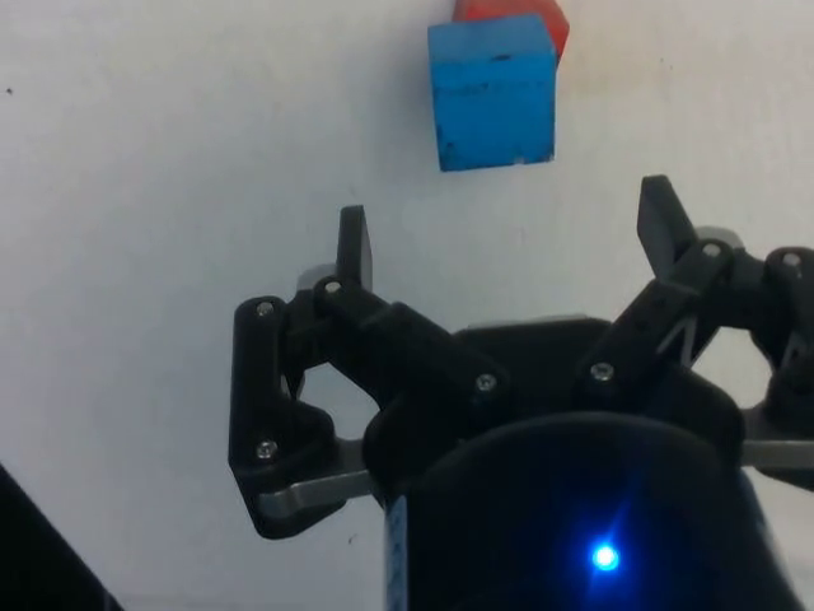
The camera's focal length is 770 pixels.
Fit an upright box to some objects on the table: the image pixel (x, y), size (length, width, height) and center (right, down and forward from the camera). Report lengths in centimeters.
- blue cube: [494, 82], [4.8, 4.8, 10.3], [3.6, -10.8, 35.4] cm

